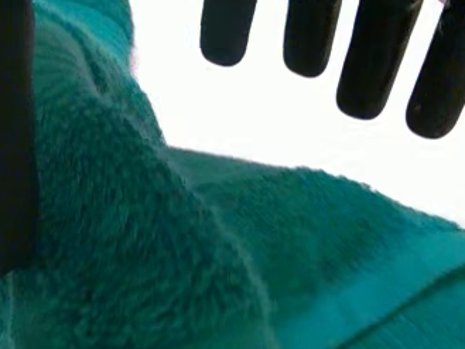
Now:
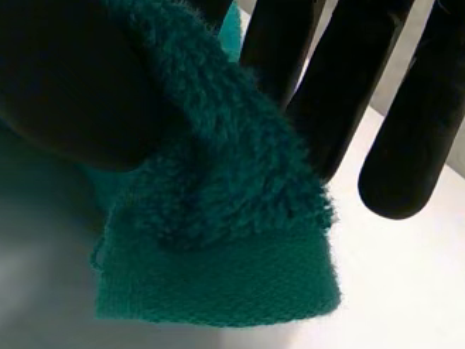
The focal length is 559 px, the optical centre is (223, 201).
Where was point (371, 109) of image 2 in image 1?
out of view
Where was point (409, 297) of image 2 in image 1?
out of view
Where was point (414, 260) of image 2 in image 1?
out of view
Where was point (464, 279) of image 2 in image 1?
out of view
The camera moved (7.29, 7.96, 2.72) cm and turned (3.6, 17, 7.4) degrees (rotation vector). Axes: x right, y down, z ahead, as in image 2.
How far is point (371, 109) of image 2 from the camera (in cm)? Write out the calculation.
In image 1: out of view, so can't triangulate
Depth by eye ≈ 63.7 cm
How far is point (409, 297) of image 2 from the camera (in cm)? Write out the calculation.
In image 1: out of view, so can't triangulate
Depth by eye ≈ 32.7 cm
